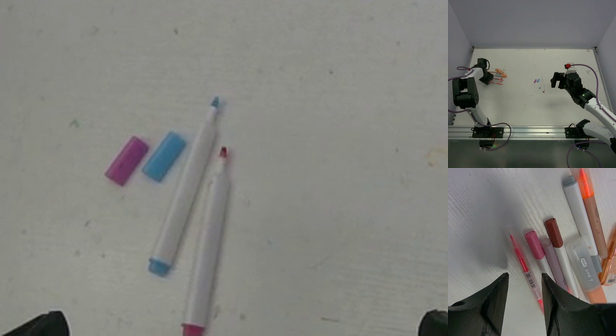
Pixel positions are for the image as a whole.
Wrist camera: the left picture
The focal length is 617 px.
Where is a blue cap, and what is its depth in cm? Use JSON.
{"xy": [161, 153], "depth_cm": 36.9}
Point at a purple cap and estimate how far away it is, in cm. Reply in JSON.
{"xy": [124, 161], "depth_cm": 37.2}
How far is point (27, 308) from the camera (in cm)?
37.1
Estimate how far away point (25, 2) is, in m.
0.44
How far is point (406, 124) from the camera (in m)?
0.35
